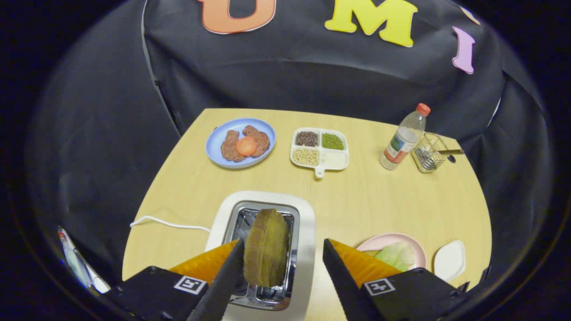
Which horizontal direction must the pink plate at (378, 242) itself travel to be centred in the picture?
A. left
B. right
Answer: A
relative to the camera, is the blue plate at (235, 125) farther or closer than the bottle?
A. closer
B. farther
Answer: B
If the gripper picked up the pink plate at (378, 242), would it bring it closer to the camera or farther from the camera to place it at the white tray at (332, 157)?
A. farther
B. closer
Answer: A
